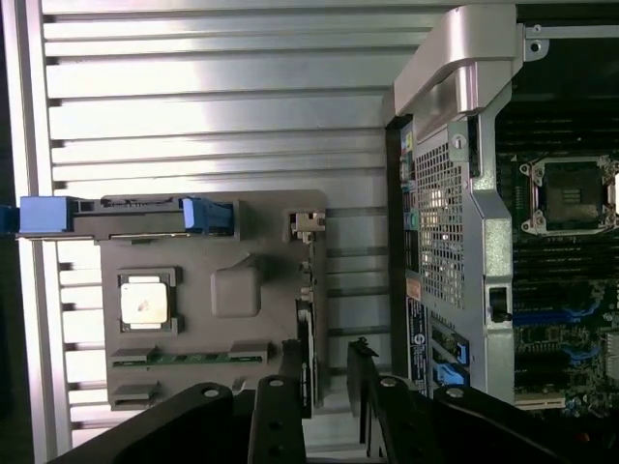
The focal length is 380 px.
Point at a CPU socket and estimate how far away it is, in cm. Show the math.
Location: (573, 202)
Edge pixels: (568, 158), (571, 234)
Size in pixels = √((571 − 568)² + (234 − 158)²) = 76 px
Actual size ≈ 7.4 cm
Depth = focal length × actual size / size in pixels = 380 × 7.4 / 76 = 37.0 cm
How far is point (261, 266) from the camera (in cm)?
37.3
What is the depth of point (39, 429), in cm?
37.4
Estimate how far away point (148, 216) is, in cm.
21.9
